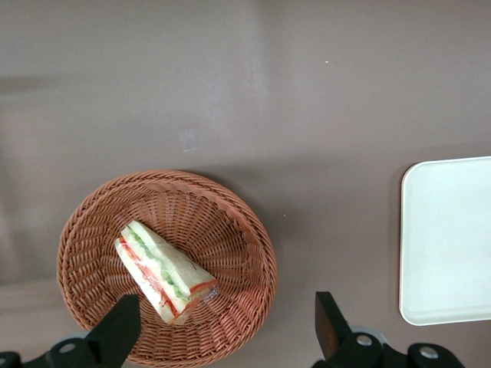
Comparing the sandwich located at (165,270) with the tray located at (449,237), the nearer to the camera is the sandwich.
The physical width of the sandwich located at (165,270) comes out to 6.8 centimetres.
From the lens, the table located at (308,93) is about 41.8 centimetres away.
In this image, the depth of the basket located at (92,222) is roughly 40.4 centimetres.
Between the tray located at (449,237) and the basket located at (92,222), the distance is 52.6 centimetres.
